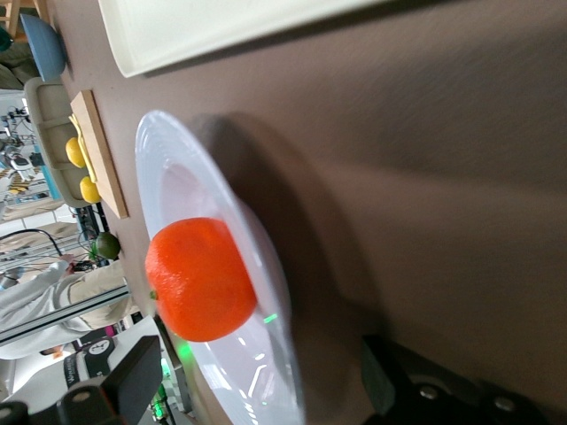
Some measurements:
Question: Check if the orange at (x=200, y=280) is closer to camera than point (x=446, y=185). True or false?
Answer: false

